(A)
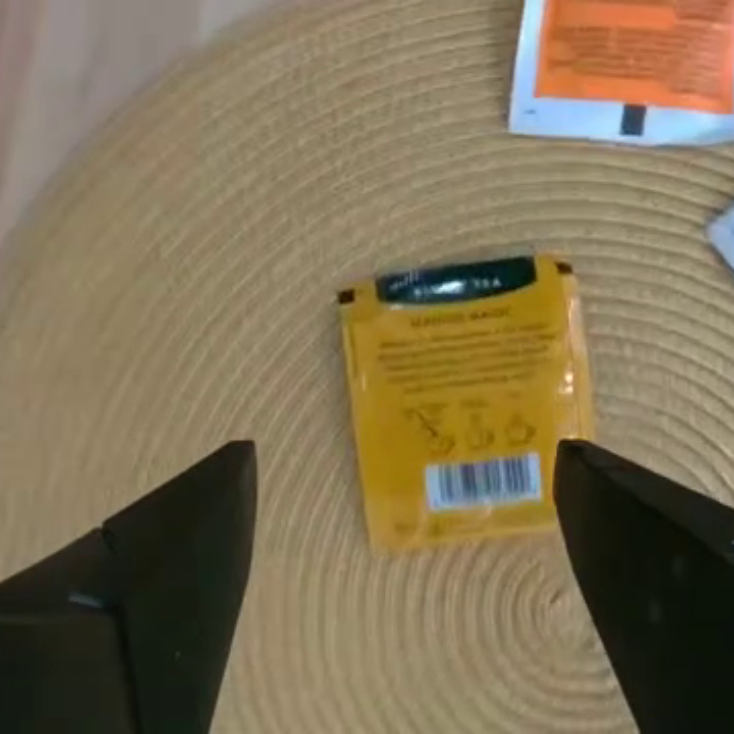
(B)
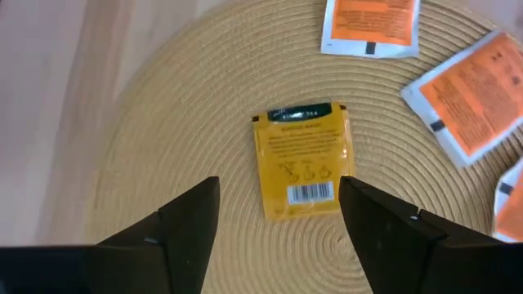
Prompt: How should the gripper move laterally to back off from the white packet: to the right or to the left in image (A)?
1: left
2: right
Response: 1: left

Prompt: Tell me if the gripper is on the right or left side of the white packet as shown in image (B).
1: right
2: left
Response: 2: left

